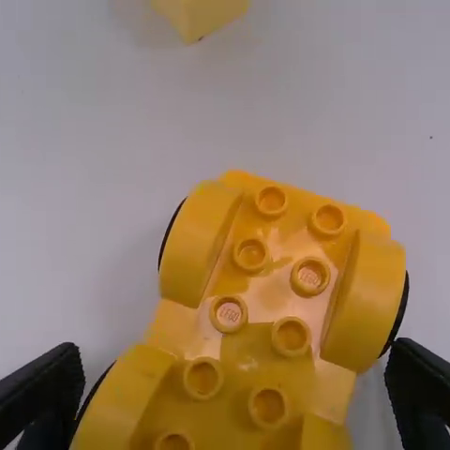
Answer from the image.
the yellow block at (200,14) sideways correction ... left by 1.4 cm
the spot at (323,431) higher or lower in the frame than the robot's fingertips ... lower
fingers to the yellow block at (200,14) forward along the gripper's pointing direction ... 9.7 cm
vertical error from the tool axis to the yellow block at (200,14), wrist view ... up by 8.5 cm
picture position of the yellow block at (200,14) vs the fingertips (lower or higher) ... higher
